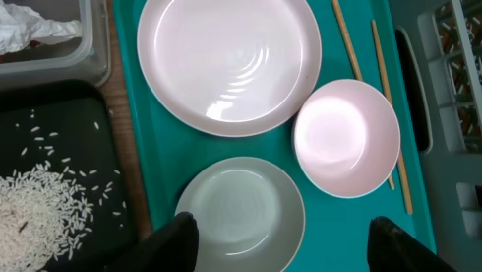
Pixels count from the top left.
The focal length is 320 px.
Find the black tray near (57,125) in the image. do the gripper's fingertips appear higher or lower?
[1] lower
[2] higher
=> [1]
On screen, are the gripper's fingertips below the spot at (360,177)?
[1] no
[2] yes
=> [2]
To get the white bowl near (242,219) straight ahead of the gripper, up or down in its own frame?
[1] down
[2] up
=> [1]
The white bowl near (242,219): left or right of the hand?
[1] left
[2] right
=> [1]
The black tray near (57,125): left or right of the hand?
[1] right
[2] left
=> [2]
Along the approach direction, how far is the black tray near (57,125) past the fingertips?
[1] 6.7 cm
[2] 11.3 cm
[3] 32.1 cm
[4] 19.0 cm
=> [4]
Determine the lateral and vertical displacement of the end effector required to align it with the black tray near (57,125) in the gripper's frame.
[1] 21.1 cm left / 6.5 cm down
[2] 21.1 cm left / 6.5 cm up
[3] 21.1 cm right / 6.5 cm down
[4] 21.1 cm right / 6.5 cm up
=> [1]
